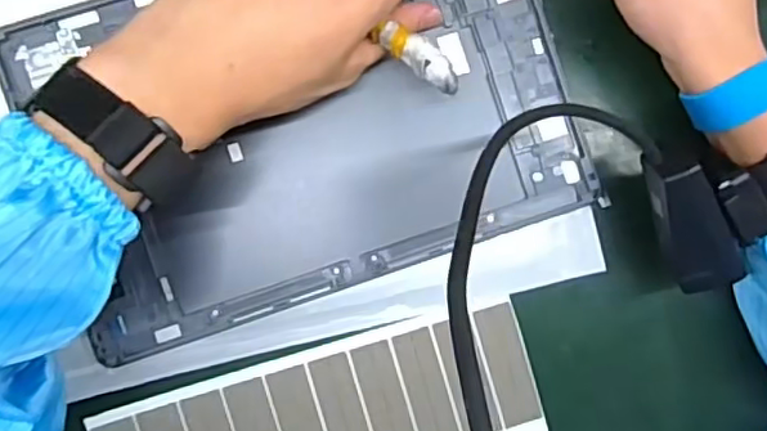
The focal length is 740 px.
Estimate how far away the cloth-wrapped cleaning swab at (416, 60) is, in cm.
33.2
